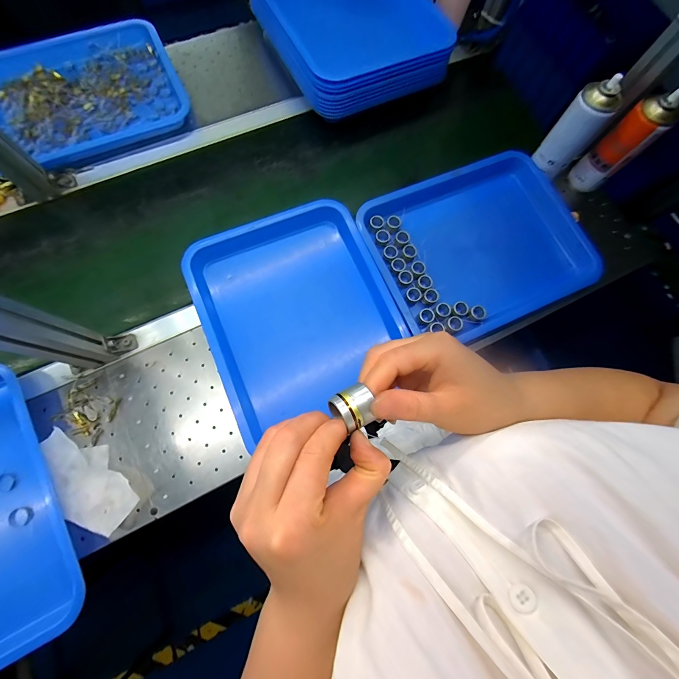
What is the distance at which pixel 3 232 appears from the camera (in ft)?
1.823

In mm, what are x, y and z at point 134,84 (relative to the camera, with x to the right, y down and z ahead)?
(-409, -510, 628)

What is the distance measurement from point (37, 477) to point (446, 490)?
1.774 feet

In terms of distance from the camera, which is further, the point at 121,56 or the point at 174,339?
the point at 121,56

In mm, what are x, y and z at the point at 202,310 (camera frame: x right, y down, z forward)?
(-216, -46, 495)

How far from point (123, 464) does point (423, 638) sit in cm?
48.1

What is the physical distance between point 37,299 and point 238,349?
1.139 feet

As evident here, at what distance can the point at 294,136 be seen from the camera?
0.631 metres

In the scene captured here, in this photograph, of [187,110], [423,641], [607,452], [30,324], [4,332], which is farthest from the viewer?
[187,110]

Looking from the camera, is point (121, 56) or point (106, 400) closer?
point (106, 400)

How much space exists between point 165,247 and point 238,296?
0.575 feet

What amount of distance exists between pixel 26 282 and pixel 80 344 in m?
0.223

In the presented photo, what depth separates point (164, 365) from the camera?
50.5cm

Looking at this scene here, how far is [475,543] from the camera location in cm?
17.1

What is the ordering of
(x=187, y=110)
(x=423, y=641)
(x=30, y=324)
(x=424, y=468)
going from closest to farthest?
1. (x=423, y=641)
2. (x=424, y=468)
3. (x=30, y=324)
4. (x=187, y=110)

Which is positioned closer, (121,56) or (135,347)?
(135,347)

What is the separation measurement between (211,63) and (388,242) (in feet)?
1.842

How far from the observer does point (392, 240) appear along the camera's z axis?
568mm

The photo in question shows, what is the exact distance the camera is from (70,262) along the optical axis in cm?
54.7

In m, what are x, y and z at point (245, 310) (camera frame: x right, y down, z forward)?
(-0.158, -0.049, 0.527)

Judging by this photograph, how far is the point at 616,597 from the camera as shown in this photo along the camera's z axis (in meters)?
0.134

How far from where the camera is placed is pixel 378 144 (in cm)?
65.4

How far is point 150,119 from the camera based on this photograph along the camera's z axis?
615mm
